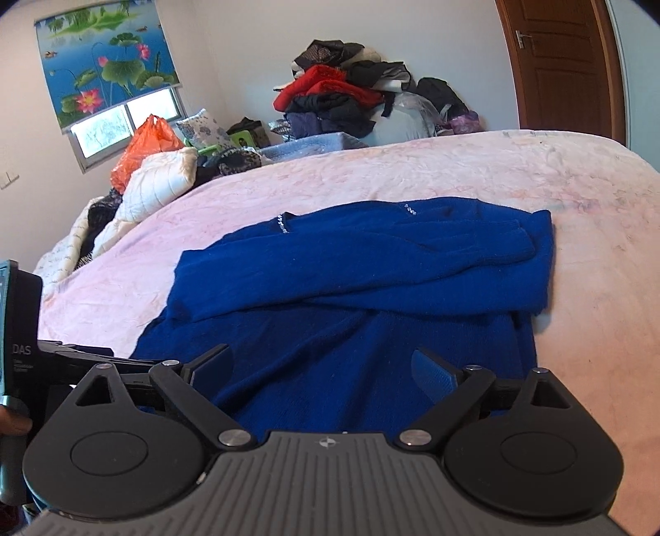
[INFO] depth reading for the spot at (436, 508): 0.04 m
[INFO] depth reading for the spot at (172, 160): 0.95 m
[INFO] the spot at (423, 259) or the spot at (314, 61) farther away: the spot at (314, 61)
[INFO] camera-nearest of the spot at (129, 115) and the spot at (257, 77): the spot at (129, 115)
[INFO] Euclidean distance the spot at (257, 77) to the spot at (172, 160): 2.08 m
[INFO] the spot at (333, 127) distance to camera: 1.70 m
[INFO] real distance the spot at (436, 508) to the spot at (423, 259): 0.25 m
